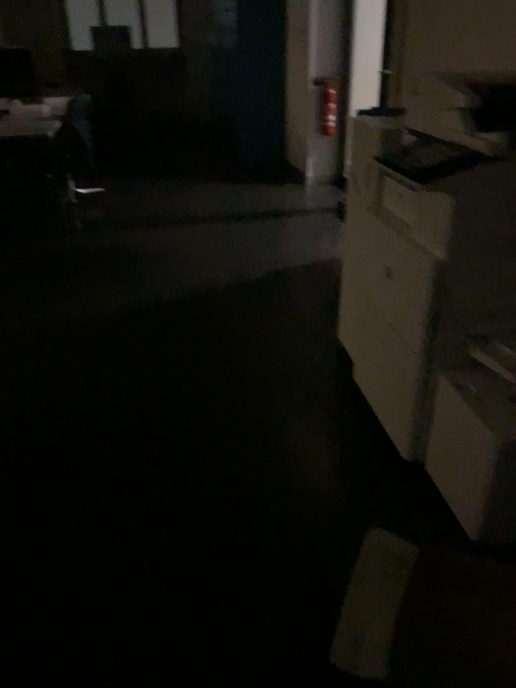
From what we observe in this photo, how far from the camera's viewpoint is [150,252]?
3977 millimetres

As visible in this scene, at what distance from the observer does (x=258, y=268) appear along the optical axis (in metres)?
3.61

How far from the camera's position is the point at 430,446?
1.77 m

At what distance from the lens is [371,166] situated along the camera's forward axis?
2.05m

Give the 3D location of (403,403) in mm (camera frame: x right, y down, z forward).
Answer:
(474, 216, 1859)

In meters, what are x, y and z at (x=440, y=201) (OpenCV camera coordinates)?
(0.54, -0.40, 1.69)

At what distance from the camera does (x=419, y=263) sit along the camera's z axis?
1.70m

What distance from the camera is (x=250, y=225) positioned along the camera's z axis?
173 inches

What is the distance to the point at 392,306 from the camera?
1.83 m

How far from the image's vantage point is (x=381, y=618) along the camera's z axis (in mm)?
1157

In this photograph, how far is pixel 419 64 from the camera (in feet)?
9.63

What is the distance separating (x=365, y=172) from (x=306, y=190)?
2.87 meters

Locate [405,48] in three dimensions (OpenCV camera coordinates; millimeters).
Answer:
(791, -1531, 3049)

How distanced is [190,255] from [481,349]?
2.54 meters

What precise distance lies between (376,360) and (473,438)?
47cm
